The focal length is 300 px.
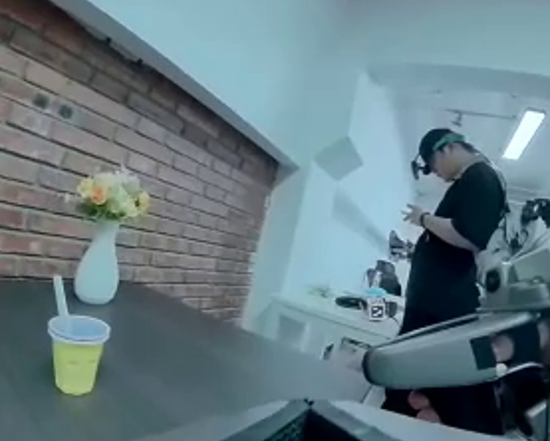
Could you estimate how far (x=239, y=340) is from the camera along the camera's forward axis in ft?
2.176

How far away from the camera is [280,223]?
1.566 m

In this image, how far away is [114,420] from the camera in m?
0.279

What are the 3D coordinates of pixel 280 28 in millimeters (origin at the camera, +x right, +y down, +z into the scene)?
(11, -852, 1235)

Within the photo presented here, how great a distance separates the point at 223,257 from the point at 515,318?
4.262 ft

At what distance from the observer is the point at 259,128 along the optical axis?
1.240 m

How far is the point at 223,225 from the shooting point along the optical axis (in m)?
1.348

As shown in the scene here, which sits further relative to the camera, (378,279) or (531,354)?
(378,279)

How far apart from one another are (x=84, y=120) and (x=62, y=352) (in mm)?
701

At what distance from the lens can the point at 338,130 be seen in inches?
59.53

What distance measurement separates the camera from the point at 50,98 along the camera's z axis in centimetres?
67.8

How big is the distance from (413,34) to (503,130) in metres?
2.434

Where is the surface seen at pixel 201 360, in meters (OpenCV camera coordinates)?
(-0.138, 0.251, 0.505)

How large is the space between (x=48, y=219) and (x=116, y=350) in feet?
1.581

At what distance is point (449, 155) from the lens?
1199 millimetres

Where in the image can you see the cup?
(76,354)

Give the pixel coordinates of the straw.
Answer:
(60, 296)

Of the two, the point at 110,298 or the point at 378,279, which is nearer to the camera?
the point at 110,298

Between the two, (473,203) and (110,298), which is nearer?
(110,298)
